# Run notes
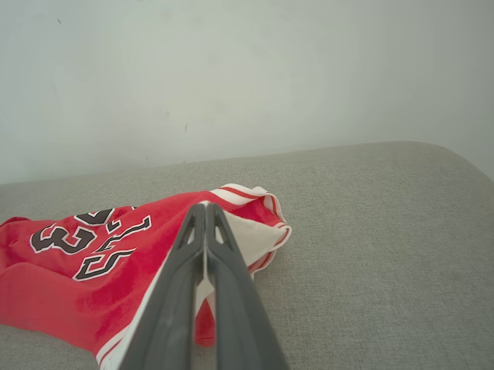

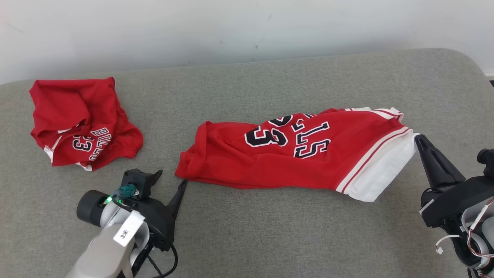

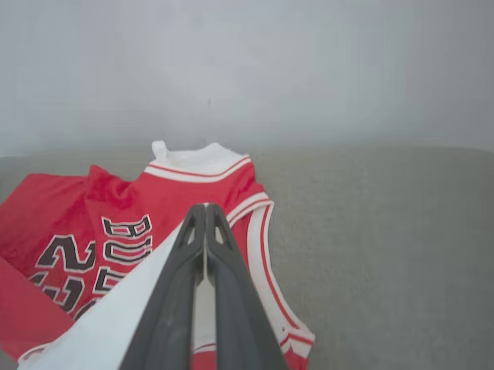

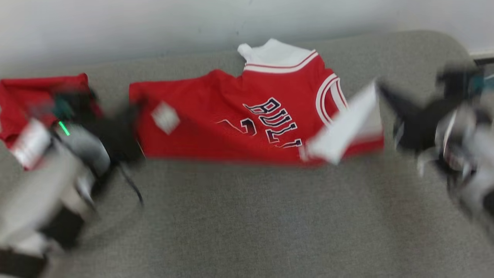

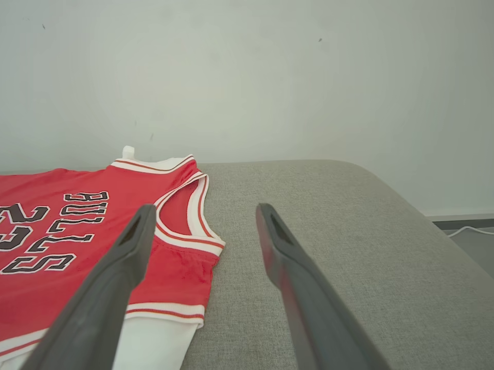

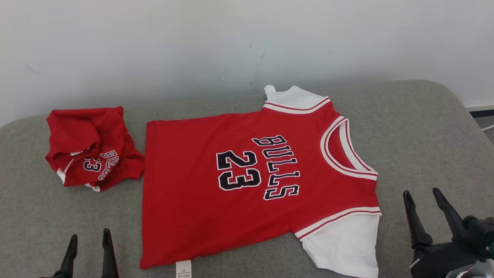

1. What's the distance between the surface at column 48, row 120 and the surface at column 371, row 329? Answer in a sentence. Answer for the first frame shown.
The distance is about 0.684 m.
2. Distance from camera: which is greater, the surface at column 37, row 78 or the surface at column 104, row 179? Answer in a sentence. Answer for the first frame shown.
I'd go with the surface at column 37, row 78.
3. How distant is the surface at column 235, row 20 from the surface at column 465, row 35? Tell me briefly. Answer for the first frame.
Roughly 0.386 m.
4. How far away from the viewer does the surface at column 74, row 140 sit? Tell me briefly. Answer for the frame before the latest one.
0.559 m.
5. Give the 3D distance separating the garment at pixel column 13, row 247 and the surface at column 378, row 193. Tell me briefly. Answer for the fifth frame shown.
Roughly 0.481 m.
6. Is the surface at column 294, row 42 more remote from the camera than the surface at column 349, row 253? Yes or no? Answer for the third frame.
yes
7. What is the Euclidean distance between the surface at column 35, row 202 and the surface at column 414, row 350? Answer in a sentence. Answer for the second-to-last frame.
I'd say 0.439 m.
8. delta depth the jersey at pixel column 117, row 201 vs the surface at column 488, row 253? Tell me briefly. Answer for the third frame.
Something like 0.069 m.
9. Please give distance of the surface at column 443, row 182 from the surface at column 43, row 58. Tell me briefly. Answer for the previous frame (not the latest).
Straight line: 1.051 m.
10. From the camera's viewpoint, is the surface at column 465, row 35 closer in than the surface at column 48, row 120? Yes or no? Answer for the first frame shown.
yes
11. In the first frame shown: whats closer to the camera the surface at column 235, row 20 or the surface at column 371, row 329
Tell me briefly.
Looks like the surface at column 371, row 329.
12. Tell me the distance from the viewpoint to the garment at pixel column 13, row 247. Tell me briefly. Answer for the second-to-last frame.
Approximately 0.237 m.
